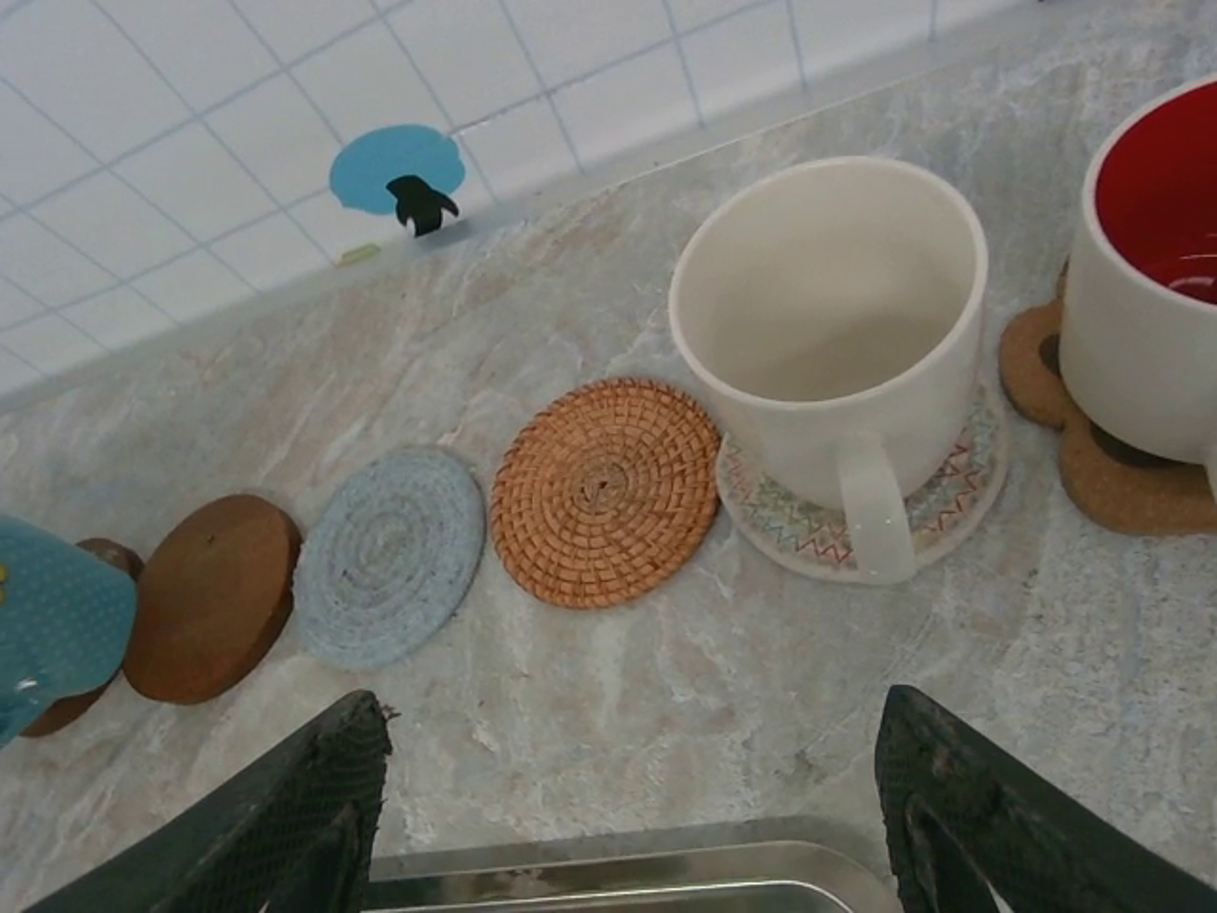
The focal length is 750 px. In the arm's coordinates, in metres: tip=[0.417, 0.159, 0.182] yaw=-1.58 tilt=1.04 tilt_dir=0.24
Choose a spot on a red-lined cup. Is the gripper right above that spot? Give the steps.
Red-lined cup: at (1149, 284)
Where the gripper would land: (842, 830)
Offset right in the image ≈ 0.104 m
Offset up in the image ≈ 0.110 m
Image right, in the arm's axes = (cos(yaw), sin(yaw)) = (cos(-1.58), sin(-1.58)) = (-0.009, -1.000)
Image up, in the arm's axes = (-sin(yaw), cos(yaw)) = (1.000, -0.009)
Move = offset right · image right + offset up · image up = 0.104 · (-0.009, -1.000) + 0.110 · (1.000, -0.009) = (0.109, -0.105) m
Target = tip + move = (0.417, 0.159) + (0.109, -0.105) = (0.526, 0.054) m
Length of the move = √(0.109² + (-0.105)²) = 0.151 m
Lined up (within 0.02 m)? 0.151 ≥ 0.02, so no
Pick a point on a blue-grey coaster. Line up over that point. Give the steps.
Blue-grey coaster: at (390, 552)
Where the gripper would land: (842, 830)
Offset right in the image ≈ -0.186 m
Offset up in the image ≈ 0.120 m
Image right, in the arm's axes = (cos(yaw), sin(yaw)) = (cos(-1.58), sin(-1.58)) = (-0.009, -1.000)
Image up, in the arm's axes = (-sin(yaw), cos(yaw)) = (1.000, -0.009)
Move = offset right · image right + offset up · image up = -0.186 · (-0.009, -1.000) + 0.120 · (1.000, -0.009) = (0.122, 0.185) m
Target = tip + move = (0.417, 0.159) + (0.122, 0.185) = (0.539, 0.344) m
Length of the move = √(0.122² + 0.185²) = 0.222 m
Lined up to begin with (within 0.02 m)? 0.222 ≥ 0.02, so no
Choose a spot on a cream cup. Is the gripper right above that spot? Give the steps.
Cream cup: at (837, 326)
Where the gripper would land: (842, 830)
Offset right in the image ≈ 0.029 m
Offset up in the image ≈ 0.153 m
Image right, in the arm's axes = (cos(yaw), sin(yaw)) = (cos(-1.58), sin(-1.58)) = (-0.009, -1.000)
Image up, in the arm's axes = (-sin(yaw), cos(yaw)) = (1.000, -0.009)
Move = offset right · image right + offset up · image up = 0.029 · (-0.009, -1.000) + 0.153 · (1.000, -0.009) = (0.153, -0.030) m
Target = tip + move = (0.417, 0.159) + (0.153, -0.030) = (0.570, 0.129) m
Length of the move = √(0.153² + (-0.030)²) = 0.156 m
Lined up (within 0.02 m)? 0.156 ≥ 0.02, so no
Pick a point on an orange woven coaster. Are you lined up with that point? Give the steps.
Orange woven coaster: at (605, 489)
Where the gripper would land: (842, 830)
Offset right in the image ≈ -0.078 m
Offset up in the image ≈ 0.132 m
Image right, in the arm's axes = (cos(yaw), sin(yaw)) = (cos(-1.58), sin(-1.58)) = (-0.009, -1.000)
Image up, in the arm's axes = (-sin(yaw), cos(yaw)) = (1.000, -0.009)
Move = offset right · image right + offset up · image up = -0.078 · (-0.009, -1.000) + 0.132 · (1.000, -0.009) = (0.133, 0.077) m
Target = tip + move = (0.417, 0.159) + (0.133, 0.077) = (0.550, 0.236) m
Length of the move = √(0.133² + 0.077²) = 0.154 m
Lined up (within 0.02 m)? 0.154 ≥ 0.02, so no
